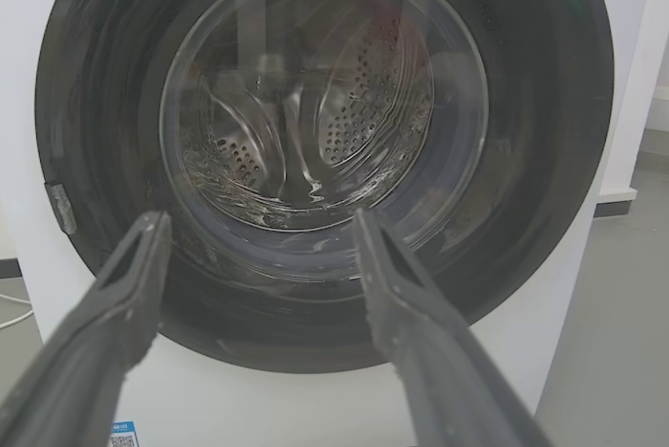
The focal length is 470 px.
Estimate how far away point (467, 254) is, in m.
0.47
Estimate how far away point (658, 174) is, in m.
1.43
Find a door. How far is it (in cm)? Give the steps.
Position in the image: (94, 103)
Opposite edges: (35, 119), (608, 119)
Size in the image = 608 - 35 = 573 px
Actual size ≈ 48.3 cm
Depth = focal length × actual size / size in the image = 470 × 48.3 / 573 = 39.6 cm
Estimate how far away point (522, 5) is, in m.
0.37
